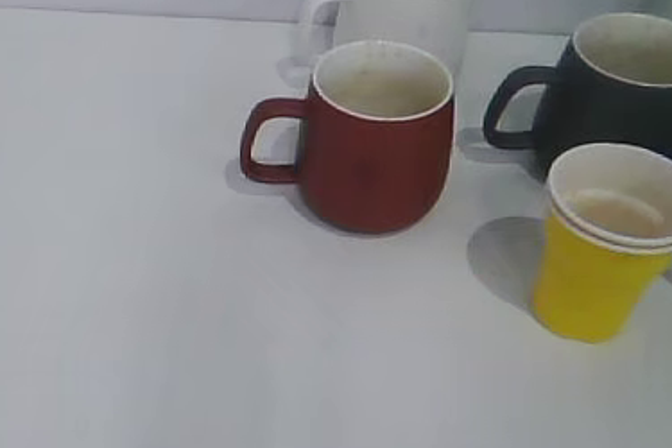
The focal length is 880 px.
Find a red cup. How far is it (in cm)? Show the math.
Location: (398, 174)
Edges: (250, 118), (450, 149)
Size in the image = sqrt((450 - 250)**2 + (149 - 118)**2) = 202 px
Actual size ~ 11.3 cm
Depth = focal length * actual size / size in the image = 880 * 11.3 / 202 = 49.2 cm
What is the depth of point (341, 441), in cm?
41.2
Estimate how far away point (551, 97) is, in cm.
52.4
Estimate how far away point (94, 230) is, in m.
0.513
